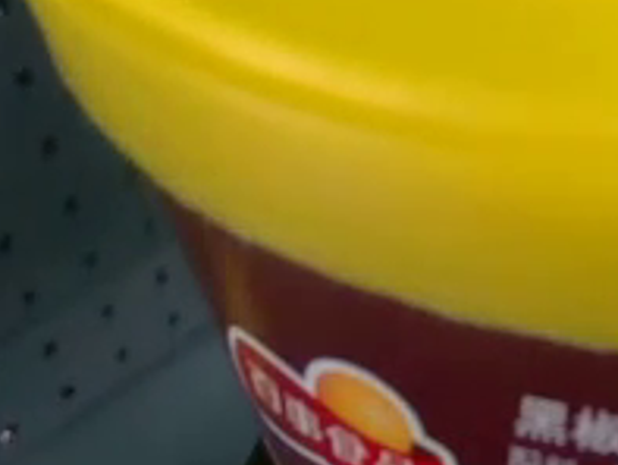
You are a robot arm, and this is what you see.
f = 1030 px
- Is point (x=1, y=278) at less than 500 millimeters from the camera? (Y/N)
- Y
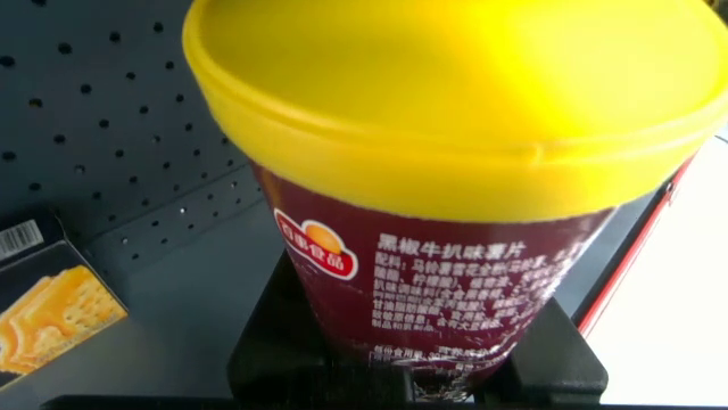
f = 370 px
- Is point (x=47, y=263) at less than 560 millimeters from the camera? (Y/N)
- Y
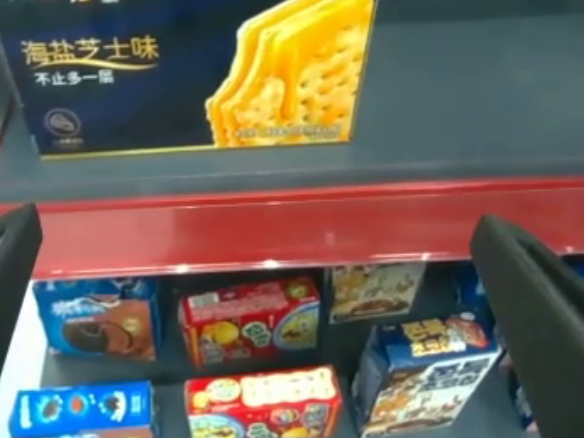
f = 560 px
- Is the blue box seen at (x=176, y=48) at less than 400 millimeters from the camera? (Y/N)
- Y
